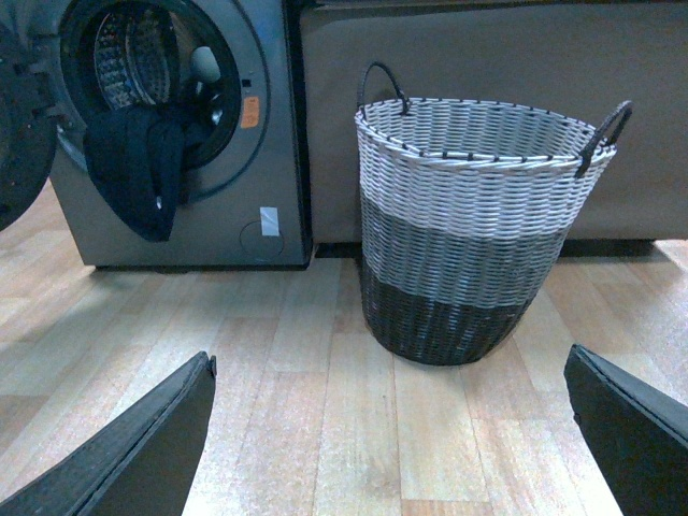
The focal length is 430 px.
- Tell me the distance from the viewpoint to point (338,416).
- around 29 inches
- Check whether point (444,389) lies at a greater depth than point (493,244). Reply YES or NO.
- YES
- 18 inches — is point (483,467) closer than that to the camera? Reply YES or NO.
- NO
